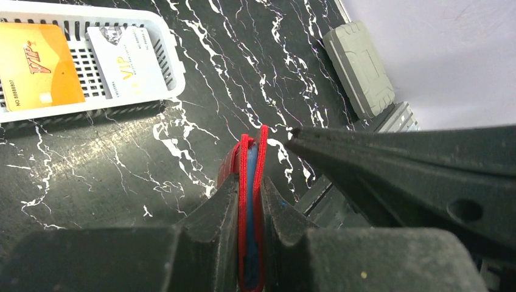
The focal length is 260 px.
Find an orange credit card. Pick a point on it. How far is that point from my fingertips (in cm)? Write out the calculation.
Where the fingertips would meet: at (249, 179), depth ≈ 14.9 cm
Orange credit card: at (38, 73), depth ≈ 24.9 cm
Forward = object depth - fingertip depth = 24.9 - 14.9 = 10.0 cm
Right of the fingertips ≈ -20.4 cm
Down from the fingertips ≈ -9.0 cm
Straight-line distance = sqrt(forward^2 + right^2 + down^2) = sqrt(10.0^2 + (-20.4)^2 + (-9.0)^2) = 24.4 cm
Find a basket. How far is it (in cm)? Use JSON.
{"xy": [72, 17], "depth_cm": 26.9}
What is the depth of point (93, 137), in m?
0.29
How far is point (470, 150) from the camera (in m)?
0.10
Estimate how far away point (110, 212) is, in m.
0.28
